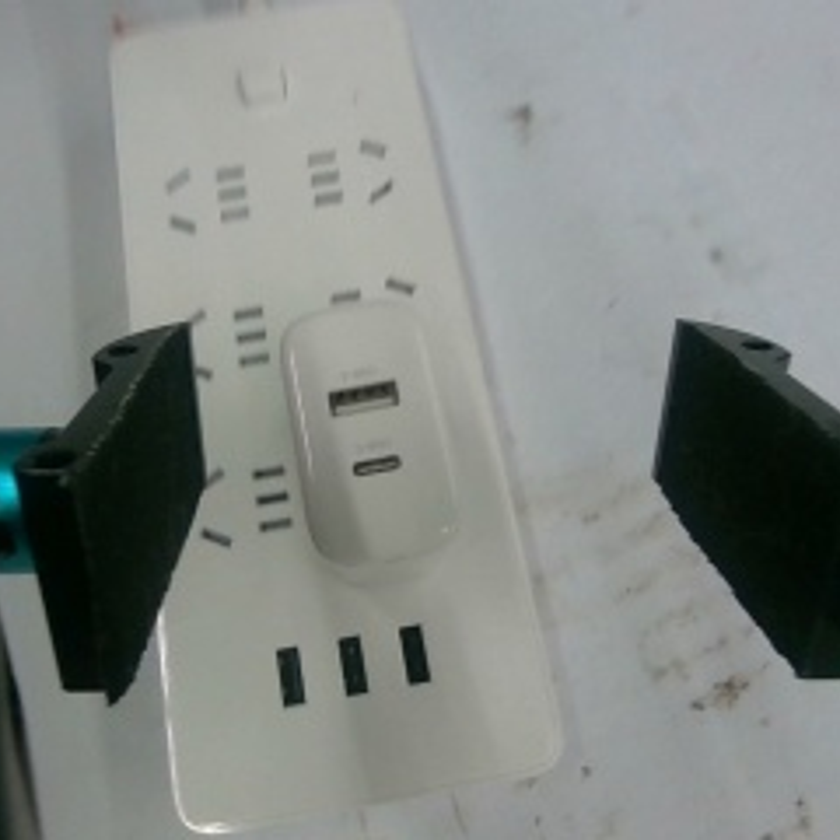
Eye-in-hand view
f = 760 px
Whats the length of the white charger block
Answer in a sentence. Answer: The estimated length of the white charger block is 6.5 cm.
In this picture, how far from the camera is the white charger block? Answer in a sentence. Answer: The range from the camera to the white charger block is 18.2 cm.
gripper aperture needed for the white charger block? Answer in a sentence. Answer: Side to side, the width of the white charger block is about 3.5 cm.
